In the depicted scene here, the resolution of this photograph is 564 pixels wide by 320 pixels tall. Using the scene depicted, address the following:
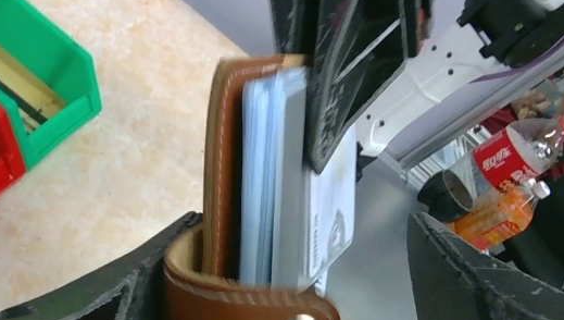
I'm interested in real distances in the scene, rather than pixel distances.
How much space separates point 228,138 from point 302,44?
0.249ft

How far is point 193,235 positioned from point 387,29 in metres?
0.127

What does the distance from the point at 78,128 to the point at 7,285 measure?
0.560 feet

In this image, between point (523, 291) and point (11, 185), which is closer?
point (523, 291)

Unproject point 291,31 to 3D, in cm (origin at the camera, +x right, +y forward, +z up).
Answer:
(0.4, 18.2, 5.0)

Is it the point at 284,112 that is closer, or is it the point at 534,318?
the point at 534,318

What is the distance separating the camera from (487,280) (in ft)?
0.284

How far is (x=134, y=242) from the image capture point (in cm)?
49.6

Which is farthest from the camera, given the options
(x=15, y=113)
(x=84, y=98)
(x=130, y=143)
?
(x=130, y=143)

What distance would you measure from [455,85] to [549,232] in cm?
253.6

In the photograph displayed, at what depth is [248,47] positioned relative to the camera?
915 millimetres

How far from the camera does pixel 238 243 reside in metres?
0.127

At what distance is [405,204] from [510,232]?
0.221m

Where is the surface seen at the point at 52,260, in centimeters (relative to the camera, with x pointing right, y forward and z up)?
(-20.7, 43.2, -9.1)

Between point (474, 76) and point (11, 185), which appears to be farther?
point (474, 76)

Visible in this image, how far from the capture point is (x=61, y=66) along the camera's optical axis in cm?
49.7

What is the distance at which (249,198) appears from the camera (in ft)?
0.405

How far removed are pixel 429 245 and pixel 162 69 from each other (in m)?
0.616

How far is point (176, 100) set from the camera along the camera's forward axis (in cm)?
66.0

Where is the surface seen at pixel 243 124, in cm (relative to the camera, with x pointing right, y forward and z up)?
(-1.0, 12.4, 0.9)

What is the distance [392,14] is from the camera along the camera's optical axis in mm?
202

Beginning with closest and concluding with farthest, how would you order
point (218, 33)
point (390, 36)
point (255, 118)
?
point (255, 118), point (390, 36), point (218, 33)

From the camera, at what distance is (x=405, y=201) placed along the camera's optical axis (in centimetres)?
93.9
